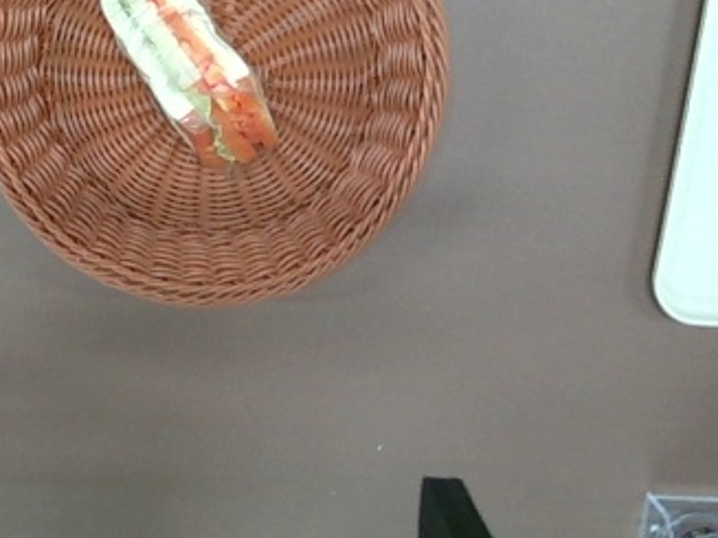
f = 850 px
Input: To line the tool tip up with the sandwich located at column 187, row 58, do you move up or down in the image?
Output: up
Input: gap between jaw tips and the reddish-brown wicker basket located at column 345, row 121 (inches)? A rough figure will do.
Output: 17
